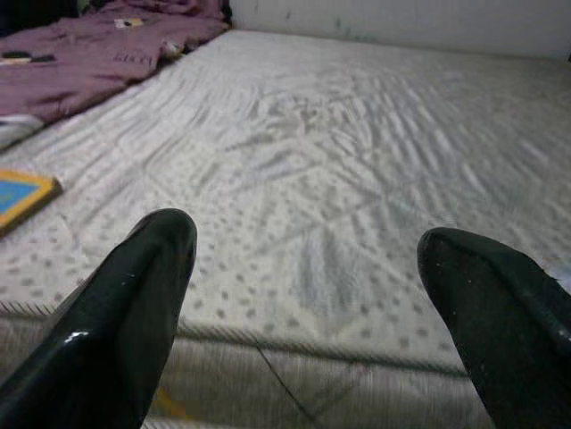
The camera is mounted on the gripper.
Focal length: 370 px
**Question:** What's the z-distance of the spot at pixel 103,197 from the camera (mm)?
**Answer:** 376

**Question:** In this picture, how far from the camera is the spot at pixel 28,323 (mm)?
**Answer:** 247

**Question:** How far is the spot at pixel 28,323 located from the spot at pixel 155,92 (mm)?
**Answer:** 531

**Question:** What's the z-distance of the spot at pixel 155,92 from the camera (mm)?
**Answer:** 678

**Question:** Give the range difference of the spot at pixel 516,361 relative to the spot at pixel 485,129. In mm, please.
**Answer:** -573

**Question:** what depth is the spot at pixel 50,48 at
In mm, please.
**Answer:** 813

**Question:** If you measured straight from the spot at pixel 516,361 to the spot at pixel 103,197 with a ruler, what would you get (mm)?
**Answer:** 391

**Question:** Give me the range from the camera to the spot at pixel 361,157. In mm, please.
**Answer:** 497

